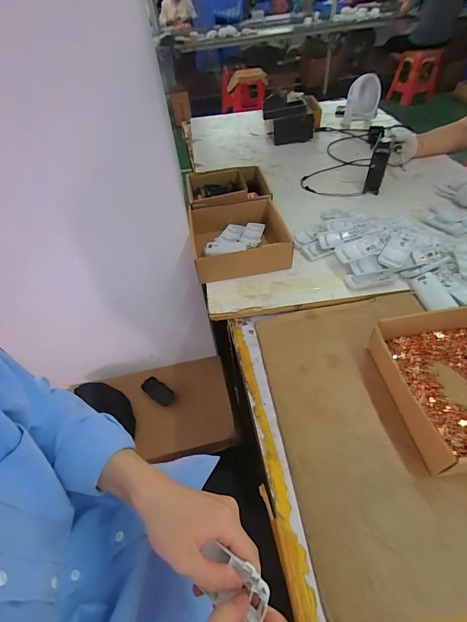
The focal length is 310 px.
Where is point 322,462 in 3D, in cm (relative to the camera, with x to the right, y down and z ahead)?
(12.1, 20.7, 41.6)

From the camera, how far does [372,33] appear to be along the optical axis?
205.0 centimetres

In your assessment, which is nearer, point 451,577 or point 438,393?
point 451,577

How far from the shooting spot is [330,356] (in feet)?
1.701

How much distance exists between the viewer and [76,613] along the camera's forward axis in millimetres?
323

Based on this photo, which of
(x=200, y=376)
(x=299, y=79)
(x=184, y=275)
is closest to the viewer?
(x=184, y=275)

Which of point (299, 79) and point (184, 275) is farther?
point (299, 79)

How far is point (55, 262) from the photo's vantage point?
2.278 feet

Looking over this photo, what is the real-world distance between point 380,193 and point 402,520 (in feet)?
2.414

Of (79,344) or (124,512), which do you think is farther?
(79,344)

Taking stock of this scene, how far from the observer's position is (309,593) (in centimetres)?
33.2

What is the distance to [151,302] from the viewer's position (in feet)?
2.541

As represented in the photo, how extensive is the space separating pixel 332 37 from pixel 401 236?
206.1 centimetres

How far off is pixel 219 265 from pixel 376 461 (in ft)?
1.353

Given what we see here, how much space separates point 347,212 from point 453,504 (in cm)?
60.3

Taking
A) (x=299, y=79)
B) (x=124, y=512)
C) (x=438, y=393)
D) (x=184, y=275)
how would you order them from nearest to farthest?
(x=124, y=512), (x=438, y=393), (x=184, y=275), (x=299, y=79)

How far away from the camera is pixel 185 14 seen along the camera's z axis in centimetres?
205.3

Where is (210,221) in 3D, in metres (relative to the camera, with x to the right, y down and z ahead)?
(-0.054, -0.211, 0.718)

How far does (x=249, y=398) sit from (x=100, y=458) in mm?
225

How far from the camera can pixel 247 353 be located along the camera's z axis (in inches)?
21.70

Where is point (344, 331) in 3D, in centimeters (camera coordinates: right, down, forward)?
(19.8, 3.7, 54.4)

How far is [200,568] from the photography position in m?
0.273

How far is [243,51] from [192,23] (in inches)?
19.46
